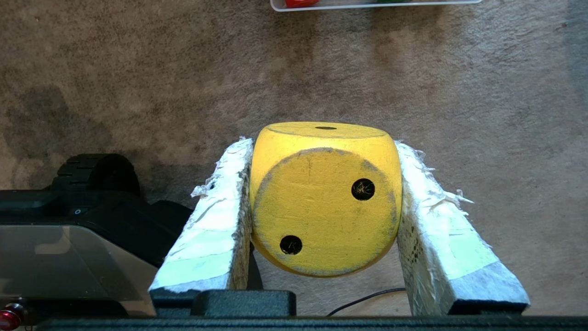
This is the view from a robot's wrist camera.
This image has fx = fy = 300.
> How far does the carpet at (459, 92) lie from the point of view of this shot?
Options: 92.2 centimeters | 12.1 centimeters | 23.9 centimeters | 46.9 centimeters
46.9 centimeters
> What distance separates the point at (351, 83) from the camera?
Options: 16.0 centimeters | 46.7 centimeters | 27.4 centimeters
46.7 centimeters
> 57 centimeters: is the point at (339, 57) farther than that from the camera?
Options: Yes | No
No
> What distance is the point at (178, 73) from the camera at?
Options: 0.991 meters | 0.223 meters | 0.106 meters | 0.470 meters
0.470 meters
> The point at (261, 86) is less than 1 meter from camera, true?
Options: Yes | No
Yes
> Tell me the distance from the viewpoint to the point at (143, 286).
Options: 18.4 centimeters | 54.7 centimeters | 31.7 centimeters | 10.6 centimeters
31.7 centimeters
